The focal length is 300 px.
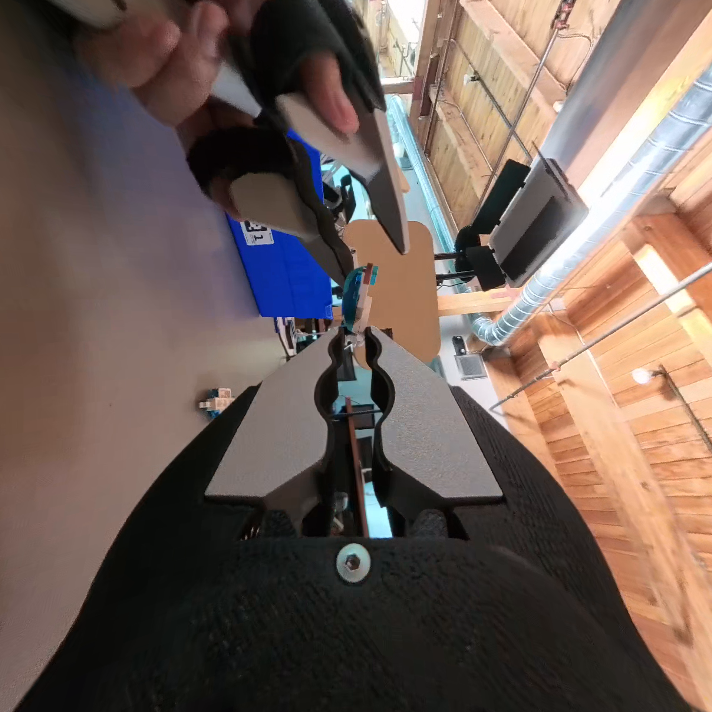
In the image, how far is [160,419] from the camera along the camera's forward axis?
155 mm

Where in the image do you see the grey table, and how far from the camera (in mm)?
(96,385), 116 mm

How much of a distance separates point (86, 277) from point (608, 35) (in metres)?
2.61

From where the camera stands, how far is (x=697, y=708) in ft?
8.06

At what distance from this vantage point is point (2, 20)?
9.7 cm

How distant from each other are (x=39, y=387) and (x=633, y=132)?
297.7 cm

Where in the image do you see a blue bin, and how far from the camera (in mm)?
(285, 269), 364 mm

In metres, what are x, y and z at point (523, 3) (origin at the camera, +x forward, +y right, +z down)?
(3.432, 1.923, -4.049)

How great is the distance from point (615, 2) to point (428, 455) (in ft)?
14.04

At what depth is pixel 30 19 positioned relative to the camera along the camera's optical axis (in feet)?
0.35

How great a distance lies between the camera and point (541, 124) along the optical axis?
332.4cm

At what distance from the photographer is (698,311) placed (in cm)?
185.5

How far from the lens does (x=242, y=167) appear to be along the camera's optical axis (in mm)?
146

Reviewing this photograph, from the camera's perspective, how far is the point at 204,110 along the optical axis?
0.14 m

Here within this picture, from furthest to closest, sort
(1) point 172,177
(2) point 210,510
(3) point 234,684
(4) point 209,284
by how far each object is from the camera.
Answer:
(4) point 209,284, (1) point 172,177, (2) point 210,510, (3) point 234,684

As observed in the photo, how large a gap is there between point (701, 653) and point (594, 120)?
3.71 m

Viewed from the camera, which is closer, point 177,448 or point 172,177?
point 177,448

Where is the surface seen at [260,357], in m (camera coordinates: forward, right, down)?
(0.394, -0.126, 0.002)

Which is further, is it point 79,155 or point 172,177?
point 172,177
